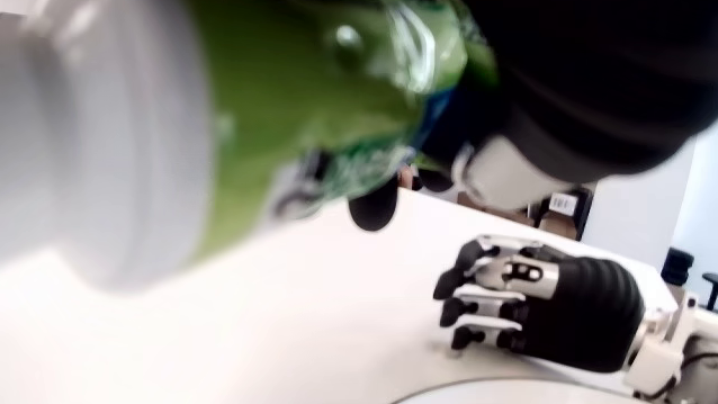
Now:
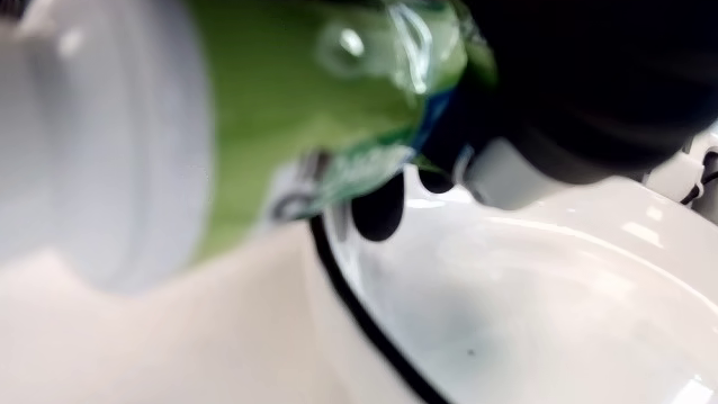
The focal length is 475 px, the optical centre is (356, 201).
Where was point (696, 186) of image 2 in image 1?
[673, 379]
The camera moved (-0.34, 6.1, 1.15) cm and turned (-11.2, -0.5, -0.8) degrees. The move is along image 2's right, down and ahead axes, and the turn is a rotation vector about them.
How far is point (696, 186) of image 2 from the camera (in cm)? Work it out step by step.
Match in image 1: (673, 379)
Lens distortion: too large to triangulate
Depth by eye ≈ 16.9 cm
